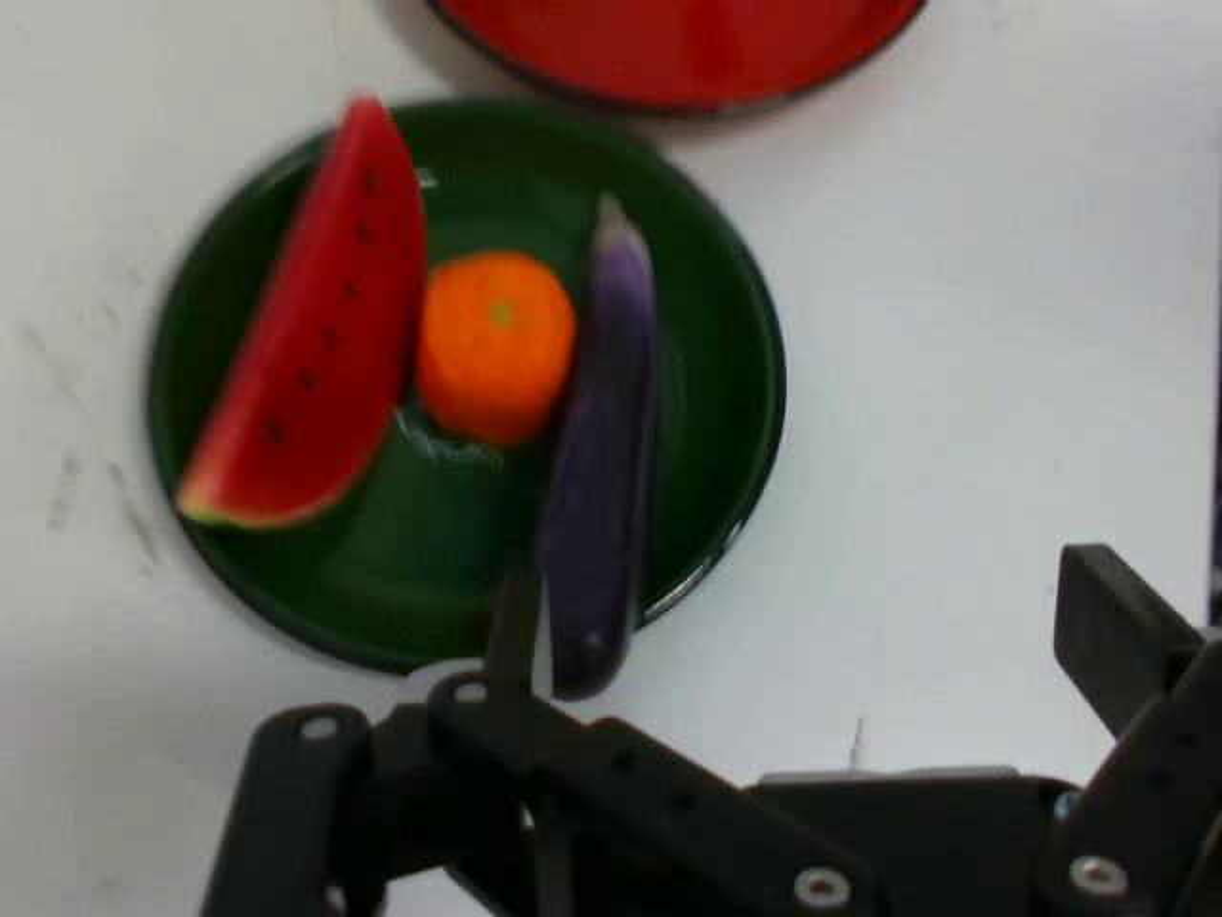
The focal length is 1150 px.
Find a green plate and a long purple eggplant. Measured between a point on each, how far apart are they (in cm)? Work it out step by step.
Green plate: pixel (384, 583), depth ~ 40.7 cm
Long purple eggplant: pixel (600, 497), depth ~ 36.5 cm
Offset in the image plane ~ 8.3 cm
Depth offset = 40.7 - 36.5 = 4.2 cm
Distance = sqrt(offset in the image plane**2 + depth offset**2) = sqrt(8.3**2 + 4.2**2) = 9.3 cm
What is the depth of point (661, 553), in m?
0.40
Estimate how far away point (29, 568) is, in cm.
40.4
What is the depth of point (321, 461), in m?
0.38
